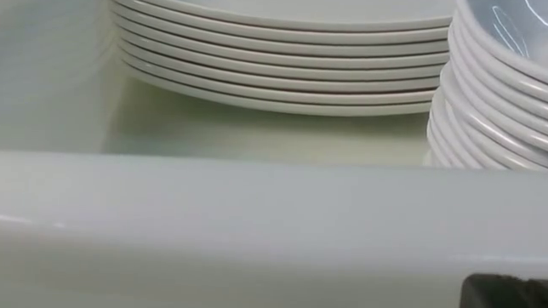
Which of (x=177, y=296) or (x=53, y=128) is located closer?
(x=177, y=296)

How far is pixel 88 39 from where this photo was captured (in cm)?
40.6

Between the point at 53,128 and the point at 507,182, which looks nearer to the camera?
the point at 507,182

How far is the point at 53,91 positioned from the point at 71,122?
0.092ft

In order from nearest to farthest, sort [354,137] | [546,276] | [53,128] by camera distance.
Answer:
1. [546,276]
2. [53,128]
3. [354,137]

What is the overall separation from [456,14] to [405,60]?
8.9 cm

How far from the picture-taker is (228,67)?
0.408 m

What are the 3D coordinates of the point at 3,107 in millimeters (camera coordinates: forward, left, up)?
(303, 108, 19)

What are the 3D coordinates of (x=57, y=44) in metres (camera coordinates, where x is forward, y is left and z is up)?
(0.361, 0.103, 0.052)

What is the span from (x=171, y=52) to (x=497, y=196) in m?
0.275

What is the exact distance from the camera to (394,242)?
15.6 cm

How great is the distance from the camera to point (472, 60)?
294mm

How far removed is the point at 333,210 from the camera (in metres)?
0.163

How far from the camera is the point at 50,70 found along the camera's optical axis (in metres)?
0.353

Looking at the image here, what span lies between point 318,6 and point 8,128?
0.212 meters

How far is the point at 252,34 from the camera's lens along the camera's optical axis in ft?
1.295

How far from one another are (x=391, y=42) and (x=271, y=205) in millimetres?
243

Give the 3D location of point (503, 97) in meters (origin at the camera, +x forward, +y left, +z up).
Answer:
(0.284, -0.083, 0.021)

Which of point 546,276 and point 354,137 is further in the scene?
point 354,137

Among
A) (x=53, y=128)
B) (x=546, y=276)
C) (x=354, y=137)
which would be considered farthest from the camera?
(x=354, y=137)

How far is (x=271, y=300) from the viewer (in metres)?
0.158

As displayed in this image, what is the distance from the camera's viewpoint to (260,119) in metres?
0.443

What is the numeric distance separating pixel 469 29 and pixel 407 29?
9.6cm
